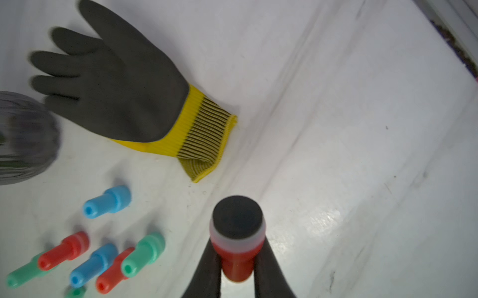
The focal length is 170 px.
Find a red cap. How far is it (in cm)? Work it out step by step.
Position in the image: (112, 276)
Endpoints: (111, 265), (126, 279)
Apparent size = √((126 − 111)² + (279 − 265)²) = 21 px
Real size ≈ 2.1 cm
Depth = focal length × real size ÷ apparent size = 170 × 2.1 ÷ 21 = 17.0 cm
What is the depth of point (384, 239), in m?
0.148
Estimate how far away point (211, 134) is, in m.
0.166
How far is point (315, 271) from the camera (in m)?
0.160
